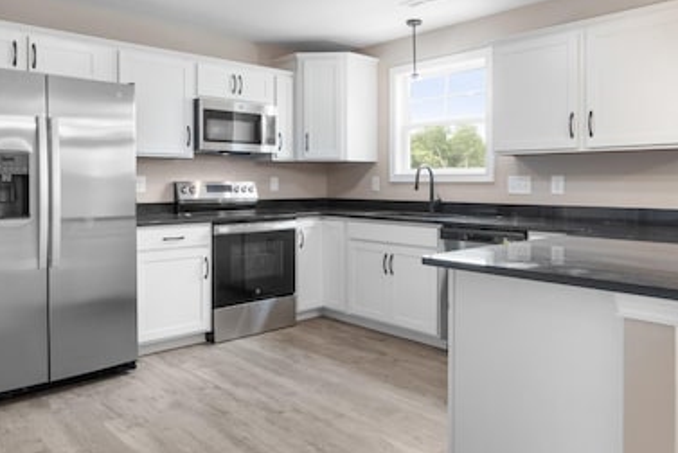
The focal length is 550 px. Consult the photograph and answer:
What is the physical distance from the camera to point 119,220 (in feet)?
10.2

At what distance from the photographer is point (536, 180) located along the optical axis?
3799 mm

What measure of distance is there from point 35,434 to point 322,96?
10.3 feet

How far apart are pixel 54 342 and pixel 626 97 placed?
336cm

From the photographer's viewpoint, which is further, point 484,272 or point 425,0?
point 425,0

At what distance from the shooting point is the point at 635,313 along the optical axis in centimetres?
143

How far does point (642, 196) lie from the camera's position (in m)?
3.33

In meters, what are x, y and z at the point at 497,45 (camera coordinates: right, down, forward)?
(1.02, -1.18, 3.56)

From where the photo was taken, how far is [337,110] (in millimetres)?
4487

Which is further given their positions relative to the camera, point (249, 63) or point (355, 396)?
point (249, 63)

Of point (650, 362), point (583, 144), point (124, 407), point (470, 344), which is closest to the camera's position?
point (650, 362)

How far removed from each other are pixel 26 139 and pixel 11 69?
1.38ft

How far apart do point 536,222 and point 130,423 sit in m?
2.63

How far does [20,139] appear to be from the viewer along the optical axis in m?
2.69

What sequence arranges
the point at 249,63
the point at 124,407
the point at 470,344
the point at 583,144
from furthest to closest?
the point at 249,63
the point at 583,144
the point at 124,407
the point at 470,344

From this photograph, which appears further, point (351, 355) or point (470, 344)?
point (351, 355)

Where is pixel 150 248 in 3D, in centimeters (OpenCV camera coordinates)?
(-120, 14, 342)

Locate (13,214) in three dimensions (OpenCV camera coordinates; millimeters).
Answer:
(-1667, -62, 2716)

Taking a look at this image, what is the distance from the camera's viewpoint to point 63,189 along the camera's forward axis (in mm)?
2852

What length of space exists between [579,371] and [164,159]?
3.31 meters

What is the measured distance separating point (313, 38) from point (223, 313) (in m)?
2.36

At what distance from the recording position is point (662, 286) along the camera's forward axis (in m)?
1.31

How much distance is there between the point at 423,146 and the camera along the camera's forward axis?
455 cm
